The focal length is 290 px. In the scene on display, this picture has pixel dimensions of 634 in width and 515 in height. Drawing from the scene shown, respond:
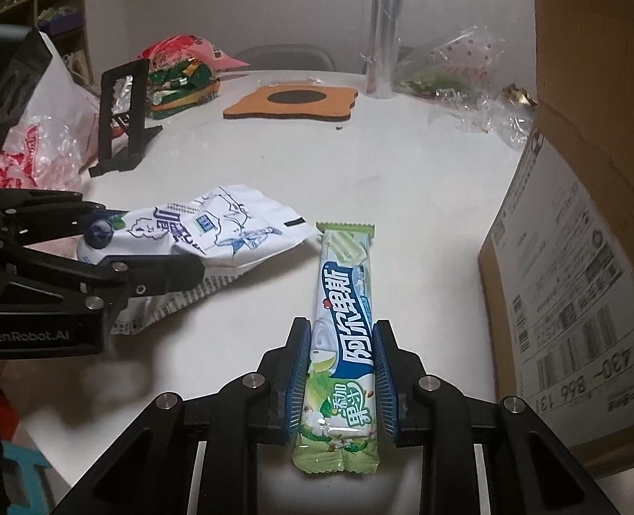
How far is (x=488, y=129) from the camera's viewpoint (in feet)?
1.24

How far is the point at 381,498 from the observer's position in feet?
0.28

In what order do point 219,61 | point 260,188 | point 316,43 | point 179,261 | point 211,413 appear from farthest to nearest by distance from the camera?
point 316,43
point 219,61
point 260,188
point 179,261
point 211,413

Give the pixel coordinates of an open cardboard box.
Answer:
(594, 240)

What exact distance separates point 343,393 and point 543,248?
103 mm

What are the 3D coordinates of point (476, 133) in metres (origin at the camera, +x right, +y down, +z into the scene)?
(0.241, -0.192, 0.364)

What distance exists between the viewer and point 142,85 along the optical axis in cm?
26.6

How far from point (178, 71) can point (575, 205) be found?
54.7cm

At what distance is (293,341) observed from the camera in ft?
0.34

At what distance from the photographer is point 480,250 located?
176 mm

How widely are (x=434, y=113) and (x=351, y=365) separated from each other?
458 millimetres

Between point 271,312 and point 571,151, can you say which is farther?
point 271,312

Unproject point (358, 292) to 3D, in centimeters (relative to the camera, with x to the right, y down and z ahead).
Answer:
(2.0, 1.7, 14.0)

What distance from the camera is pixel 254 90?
505 mm

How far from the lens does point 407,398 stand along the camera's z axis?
7.4cm

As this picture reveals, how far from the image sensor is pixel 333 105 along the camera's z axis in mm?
386

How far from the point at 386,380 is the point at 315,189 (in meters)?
0.18

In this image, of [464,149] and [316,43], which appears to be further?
[316,43]
